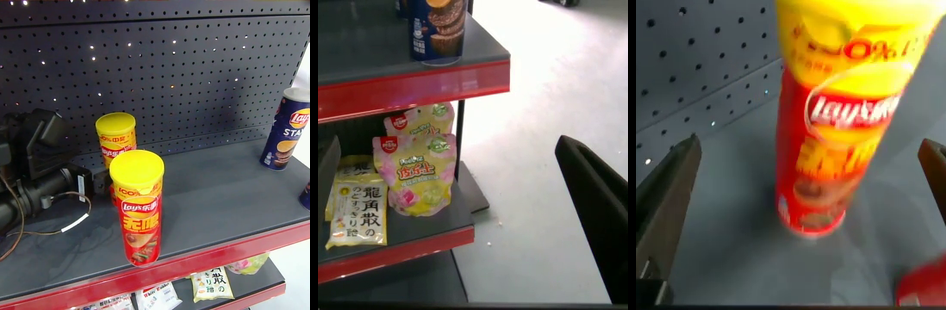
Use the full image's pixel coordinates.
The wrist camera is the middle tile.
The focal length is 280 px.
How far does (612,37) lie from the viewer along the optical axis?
2.61 m

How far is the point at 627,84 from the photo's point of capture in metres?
2.15

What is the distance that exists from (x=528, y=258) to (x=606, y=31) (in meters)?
2.33

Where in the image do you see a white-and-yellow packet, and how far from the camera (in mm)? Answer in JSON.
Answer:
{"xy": [356, 211], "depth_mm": 618}

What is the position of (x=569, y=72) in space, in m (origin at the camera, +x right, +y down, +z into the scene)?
(0.673, -0.597, 2.161)

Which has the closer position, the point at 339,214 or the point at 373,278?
the point at 339,214

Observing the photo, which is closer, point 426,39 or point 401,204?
point 426,39

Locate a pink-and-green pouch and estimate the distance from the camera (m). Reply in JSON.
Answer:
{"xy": [413, 168], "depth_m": 0.583}

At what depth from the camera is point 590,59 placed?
2.31 meters

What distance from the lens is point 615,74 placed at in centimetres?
221.5

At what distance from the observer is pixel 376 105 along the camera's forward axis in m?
0.32

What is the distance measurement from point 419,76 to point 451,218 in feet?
1.39

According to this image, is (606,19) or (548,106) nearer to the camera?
(548,106)

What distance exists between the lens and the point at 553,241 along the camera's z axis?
4.097 feet

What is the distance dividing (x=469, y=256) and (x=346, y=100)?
974 mm

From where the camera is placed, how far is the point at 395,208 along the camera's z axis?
0.65 meters

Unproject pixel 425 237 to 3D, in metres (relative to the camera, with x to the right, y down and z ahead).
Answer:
(-0.108, 0.190, 0.633)

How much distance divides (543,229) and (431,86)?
1.08m

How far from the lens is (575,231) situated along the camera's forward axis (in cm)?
129.9
